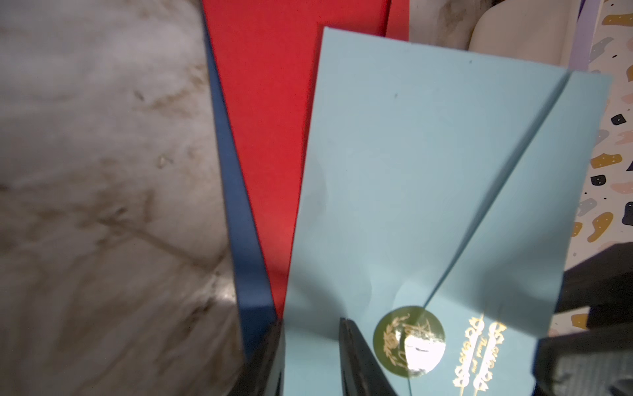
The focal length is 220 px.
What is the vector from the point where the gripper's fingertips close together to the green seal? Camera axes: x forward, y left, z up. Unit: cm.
[-0.1, -4.1, -0.3]

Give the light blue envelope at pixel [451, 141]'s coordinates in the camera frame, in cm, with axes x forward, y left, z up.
[8.6, -5.4, 2.3]

